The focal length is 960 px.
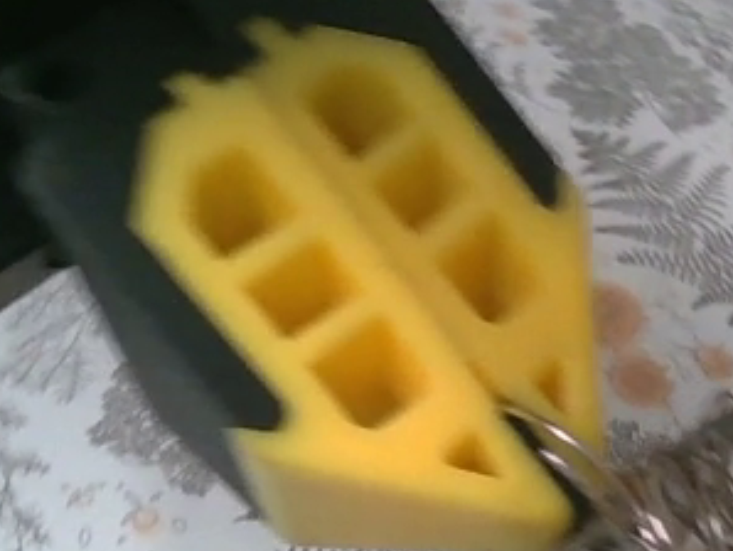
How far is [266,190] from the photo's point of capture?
10.9 cm

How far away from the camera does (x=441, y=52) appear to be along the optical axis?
116 mm

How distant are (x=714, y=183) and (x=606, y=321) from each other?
0.126 metres

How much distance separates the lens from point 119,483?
387 millimetres

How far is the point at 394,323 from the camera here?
0.106m

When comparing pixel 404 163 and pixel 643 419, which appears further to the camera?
pixel 643 419

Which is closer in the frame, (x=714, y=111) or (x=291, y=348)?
(x=291, y=348)

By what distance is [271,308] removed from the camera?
0.349ft

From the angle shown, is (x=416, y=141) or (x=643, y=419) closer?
(x=416, y=141)

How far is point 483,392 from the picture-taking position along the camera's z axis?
106 millimetres

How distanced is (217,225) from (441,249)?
2.5 cm

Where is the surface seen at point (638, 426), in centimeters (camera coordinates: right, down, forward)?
(11.8, 6.6, 40.5)

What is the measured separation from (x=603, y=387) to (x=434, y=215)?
333 millimetres

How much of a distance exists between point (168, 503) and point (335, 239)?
29.9cm

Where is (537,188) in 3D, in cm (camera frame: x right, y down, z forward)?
(2.0, -1.0, 11.4)

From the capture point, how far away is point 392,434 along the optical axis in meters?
0.102

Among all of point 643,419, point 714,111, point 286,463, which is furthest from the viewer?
point 714,111

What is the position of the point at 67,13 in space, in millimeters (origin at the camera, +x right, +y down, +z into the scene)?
(-33, -29, 115)

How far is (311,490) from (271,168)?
3.5 cm

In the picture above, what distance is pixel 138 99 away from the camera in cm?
10.9

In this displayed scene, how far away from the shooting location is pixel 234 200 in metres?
0.111

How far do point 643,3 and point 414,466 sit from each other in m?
0.597

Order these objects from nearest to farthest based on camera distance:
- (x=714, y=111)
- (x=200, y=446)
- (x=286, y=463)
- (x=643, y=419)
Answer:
(x=286, y=463)
(x=200, y=446)
(x=643, y=419)
(x=714, y=111)
